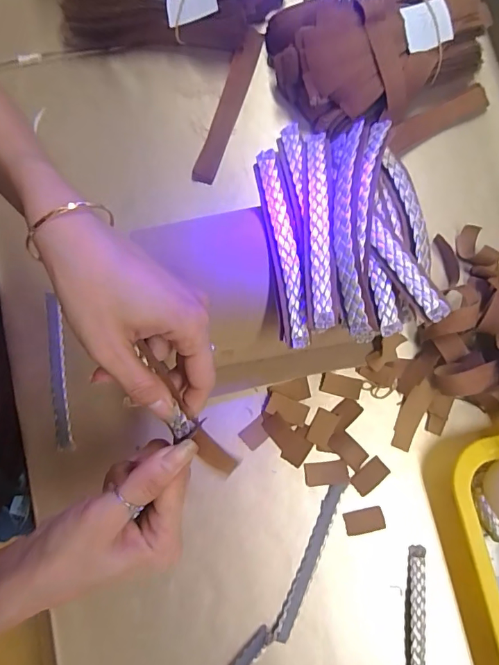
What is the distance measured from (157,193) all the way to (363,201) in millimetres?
225

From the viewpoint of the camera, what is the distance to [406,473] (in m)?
0.383

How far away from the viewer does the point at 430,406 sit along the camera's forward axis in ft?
1.287

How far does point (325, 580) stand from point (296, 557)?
30mm

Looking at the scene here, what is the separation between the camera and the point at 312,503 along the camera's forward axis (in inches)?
14.74

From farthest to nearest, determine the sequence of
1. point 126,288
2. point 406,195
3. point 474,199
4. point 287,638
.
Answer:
1. point 474,199
2. point 287,638
3. point 406,195
4. point 126,288

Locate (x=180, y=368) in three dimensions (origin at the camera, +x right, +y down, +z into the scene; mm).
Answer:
(-43, 23, 276)

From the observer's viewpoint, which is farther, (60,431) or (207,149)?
(207,149)

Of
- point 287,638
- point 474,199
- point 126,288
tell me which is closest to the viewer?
point 126,288

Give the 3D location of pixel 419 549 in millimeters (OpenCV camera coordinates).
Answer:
(145, 186, 370)

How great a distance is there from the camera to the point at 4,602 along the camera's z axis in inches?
9.57

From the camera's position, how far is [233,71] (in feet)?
1.484

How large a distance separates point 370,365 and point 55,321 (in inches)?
11.20

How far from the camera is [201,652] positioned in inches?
13.83

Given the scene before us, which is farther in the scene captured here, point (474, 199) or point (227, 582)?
point (474, 199)

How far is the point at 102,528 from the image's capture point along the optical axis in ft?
0.776

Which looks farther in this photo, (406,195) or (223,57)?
(223,57)

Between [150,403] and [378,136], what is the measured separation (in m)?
0.225

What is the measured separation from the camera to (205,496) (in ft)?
1.246

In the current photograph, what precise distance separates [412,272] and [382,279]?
0.019 meters

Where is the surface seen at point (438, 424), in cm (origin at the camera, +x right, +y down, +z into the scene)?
(16.9, 8.3, 39.2)

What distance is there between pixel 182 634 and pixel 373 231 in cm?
34.7

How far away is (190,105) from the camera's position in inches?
17.36
